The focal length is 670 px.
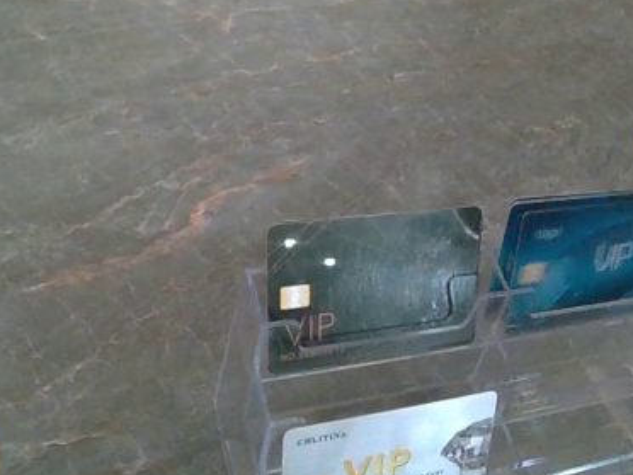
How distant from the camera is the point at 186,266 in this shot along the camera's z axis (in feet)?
1.15

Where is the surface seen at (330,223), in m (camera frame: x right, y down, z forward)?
(0.005, -0.005, 0.235)

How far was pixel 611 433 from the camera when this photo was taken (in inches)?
13.42

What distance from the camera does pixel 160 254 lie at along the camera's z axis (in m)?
0.35

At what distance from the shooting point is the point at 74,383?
0.30 metres

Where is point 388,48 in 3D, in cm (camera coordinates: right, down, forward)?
(5.9, -15.4, 53.6)

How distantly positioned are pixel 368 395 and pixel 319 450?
28 millimetres

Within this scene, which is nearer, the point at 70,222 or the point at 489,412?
the point at 489,412

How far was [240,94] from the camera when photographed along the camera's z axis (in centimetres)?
45.5

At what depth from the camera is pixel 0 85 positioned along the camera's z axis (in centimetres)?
40.8

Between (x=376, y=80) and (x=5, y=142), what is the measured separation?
265 millimetres

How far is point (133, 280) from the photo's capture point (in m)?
0.34

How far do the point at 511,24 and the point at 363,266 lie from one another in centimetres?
45.5

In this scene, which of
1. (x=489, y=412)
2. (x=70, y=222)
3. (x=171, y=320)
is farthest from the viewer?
(x=70, y=222)

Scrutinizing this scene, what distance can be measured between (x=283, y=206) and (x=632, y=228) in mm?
189

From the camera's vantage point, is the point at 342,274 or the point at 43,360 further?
the point at 43,360

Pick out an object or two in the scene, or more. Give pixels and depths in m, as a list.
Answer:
- black card [373, 280]: 0.247 m
- pale silver credit card [385, 472]: 0.252 m

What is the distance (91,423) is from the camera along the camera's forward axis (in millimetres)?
289
